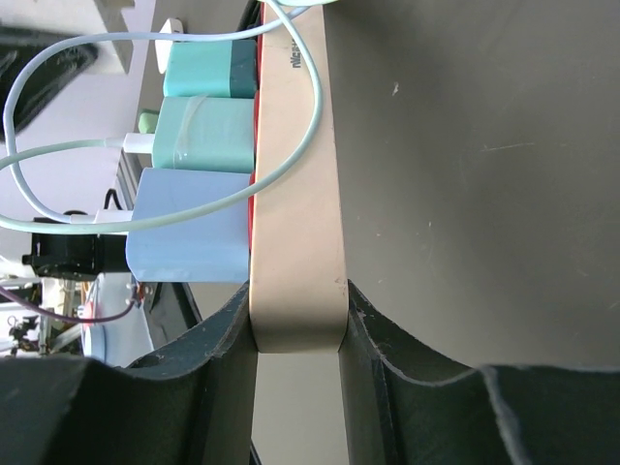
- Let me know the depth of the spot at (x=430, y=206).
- 0.19 m
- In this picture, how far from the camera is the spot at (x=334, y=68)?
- 0.25 m
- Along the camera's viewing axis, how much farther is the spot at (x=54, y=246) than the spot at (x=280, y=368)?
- 0.20 m
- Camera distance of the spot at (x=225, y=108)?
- 0.17 m
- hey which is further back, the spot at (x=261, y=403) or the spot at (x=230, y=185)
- The spot at (x=261, y=403)
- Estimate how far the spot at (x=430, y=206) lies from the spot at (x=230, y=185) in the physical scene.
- 0.10 m
